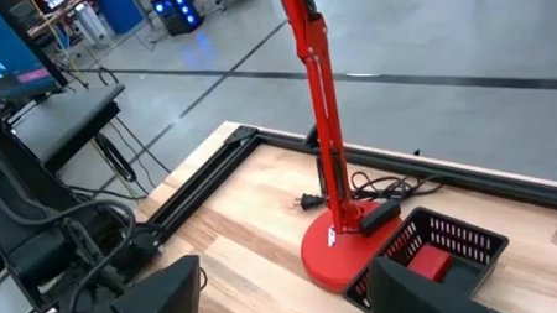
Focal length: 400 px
tcp to the black basket located at column 433, row 248 along the approach axis, how far
Report lengths in cm.
35cm or so.
Where does the black basket located at column 433, row 248 sit laterally compared with the fingertips in cm?
About 22cm right, I think.
